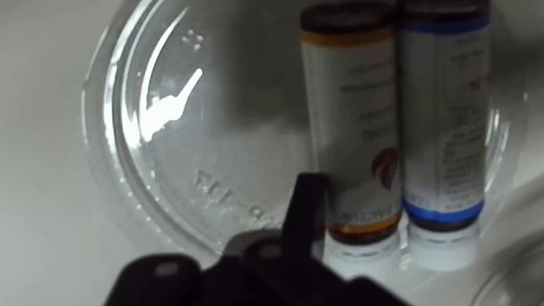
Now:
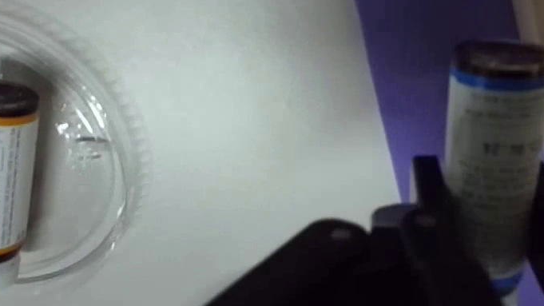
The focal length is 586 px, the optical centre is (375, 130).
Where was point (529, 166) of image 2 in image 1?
moved
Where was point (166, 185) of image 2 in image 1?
hidden
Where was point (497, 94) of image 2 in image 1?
moved
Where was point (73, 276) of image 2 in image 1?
hidden
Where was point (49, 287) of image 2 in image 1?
hidden
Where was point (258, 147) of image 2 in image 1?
hidden
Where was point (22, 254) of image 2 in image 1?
hidden
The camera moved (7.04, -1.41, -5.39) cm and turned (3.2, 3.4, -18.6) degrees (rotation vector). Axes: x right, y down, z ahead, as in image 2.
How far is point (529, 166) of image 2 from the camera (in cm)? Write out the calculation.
In image 1: it moved, so can't triangulate
Estimated depth ≈ 14.1 cm
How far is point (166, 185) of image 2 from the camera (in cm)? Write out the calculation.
In image 1: hidden, so can't triangulate
Estimated depth ≈ 23.2 cm
